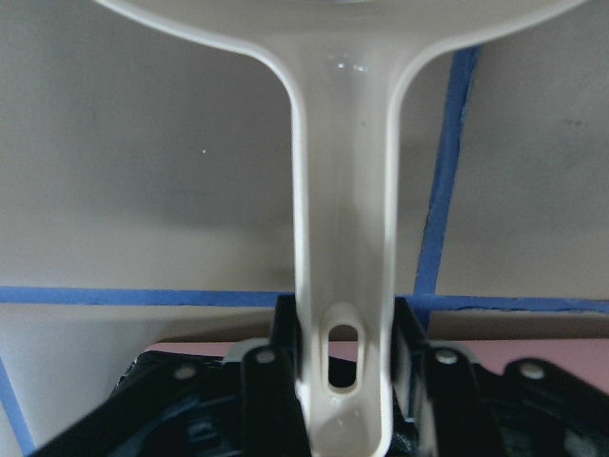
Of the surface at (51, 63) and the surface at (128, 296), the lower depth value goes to the surface at (51, 63).
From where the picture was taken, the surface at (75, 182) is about 19.6 centimetres away.
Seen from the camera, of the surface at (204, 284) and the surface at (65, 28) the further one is the surface at (204, 284).
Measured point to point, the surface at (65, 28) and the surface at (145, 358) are 15.3 centimetres apart.
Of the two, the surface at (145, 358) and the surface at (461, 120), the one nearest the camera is the surface at (461, 120).
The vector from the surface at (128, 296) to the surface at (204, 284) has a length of 3.9 centimetres.
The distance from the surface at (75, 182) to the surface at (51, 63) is 5.0 centimetres.
